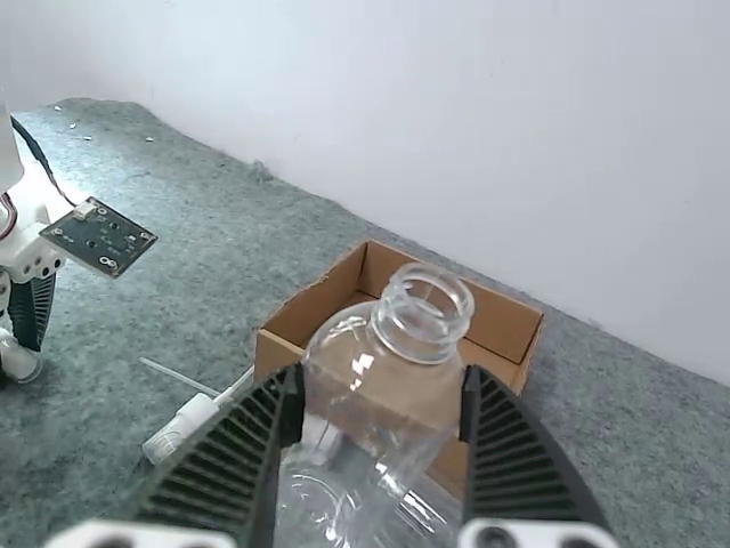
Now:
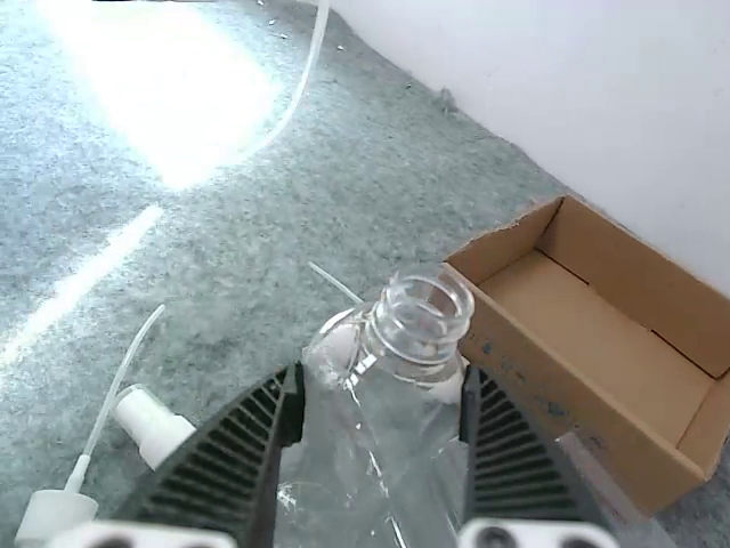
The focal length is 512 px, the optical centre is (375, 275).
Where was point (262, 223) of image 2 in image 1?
[87, 331]
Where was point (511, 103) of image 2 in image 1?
[317, 165]
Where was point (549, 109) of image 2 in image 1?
[348, 166]
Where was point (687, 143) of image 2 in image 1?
[457, 178]
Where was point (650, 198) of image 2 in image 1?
[444, 225]
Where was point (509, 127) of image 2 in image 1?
[321, 185]
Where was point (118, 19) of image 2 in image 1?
out of view
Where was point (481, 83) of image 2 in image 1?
[288, 152]
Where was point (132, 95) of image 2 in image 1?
out of view
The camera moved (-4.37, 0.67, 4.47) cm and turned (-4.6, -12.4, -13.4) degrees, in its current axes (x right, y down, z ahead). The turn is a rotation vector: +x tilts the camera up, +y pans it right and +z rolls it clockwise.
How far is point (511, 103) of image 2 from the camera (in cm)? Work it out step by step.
Match in image 1: (317, 165)
Lens distortion: small
With the camera's turn undone = (317, 165) rotated by (4.6, 12.4, 13.4) degrees = (460, 123)
Parallax in x = 460 - 511 = -51 px
Pixels from centre = 460 - 375 = 85 px
Depth = (focal length · move right - pixels from centre · move ahead) / parallax = (512 · (-4.37) - 85 · 4.47) / (-51) = (-2237.44 - 379.95) / (-51) = -2617.39 / (-51) = 51.3 cm
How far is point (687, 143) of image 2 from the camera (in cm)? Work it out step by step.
Match in image 1: (457, 178)
Lens distortion: small
With the camera's turn undone = (457, 178) rotated by (4.6, 12.4, 13.4) degrees = (606, 164)
Parallax in x = 606 - 687 = -81 px
Pixels from centre = 606 - 375 = 231 px
Depth = (focal length · move right - pixels from centre · move ahead) / parallax = (512 · (-4.37) - 231 · 4.47) / (-81) = (-2237.44 - 1032.57) / (-81) = -3270.01 / (-81) = 40.4 cm
